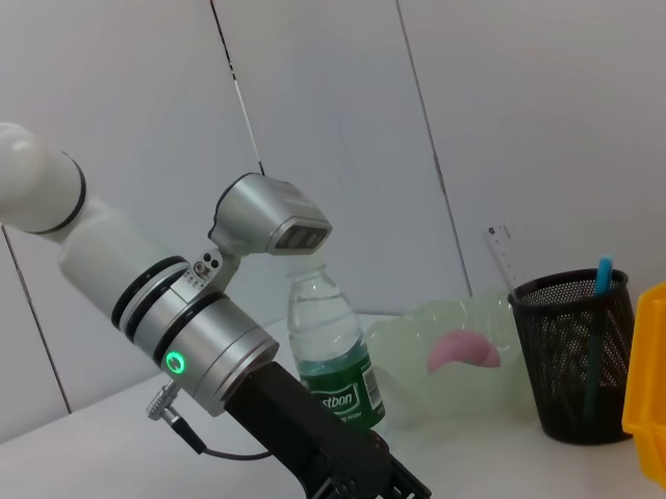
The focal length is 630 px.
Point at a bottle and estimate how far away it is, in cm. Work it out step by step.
Pixel: (331, 359)
Edge pixels: (294, 360), (363, 340)
Span in pixels = √((363 - 294)² + (360 - 340)²) = 72 px
Physical span ≈ 5.6 cm
Distance = focal length × physical span / span in pixels = 630 × 5.6 / 72 = 49.0 cm
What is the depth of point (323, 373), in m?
0.481
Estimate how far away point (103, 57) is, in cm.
93.3
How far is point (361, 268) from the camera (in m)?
0.951
